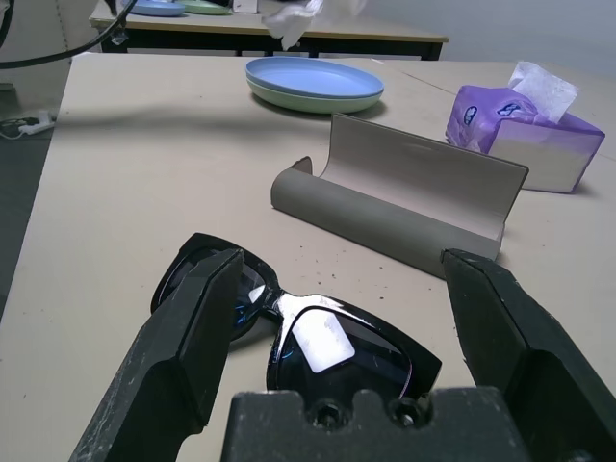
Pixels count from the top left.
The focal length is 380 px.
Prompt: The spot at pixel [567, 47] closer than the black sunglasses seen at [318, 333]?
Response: No

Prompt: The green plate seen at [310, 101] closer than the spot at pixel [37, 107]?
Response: Yes

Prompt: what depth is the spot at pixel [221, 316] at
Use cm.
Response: 10.4 centimetres

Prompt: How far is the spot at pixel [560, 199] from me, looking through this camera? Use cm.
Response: 34.7 centimetres

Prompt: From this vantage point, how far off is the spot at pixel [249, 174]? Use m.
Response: 0.314 metres

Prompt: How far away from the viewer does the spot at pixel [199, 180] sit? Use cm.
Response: 29.5 centimetres

